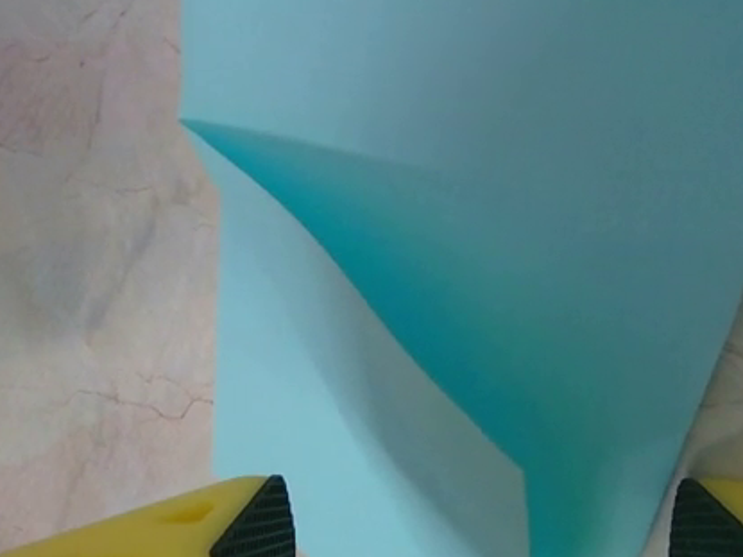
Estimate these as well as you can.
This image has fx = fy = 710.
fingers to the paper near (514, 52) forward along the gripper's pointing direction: 0.9 in
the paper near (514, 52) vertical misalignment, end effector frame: up by 2.2 in
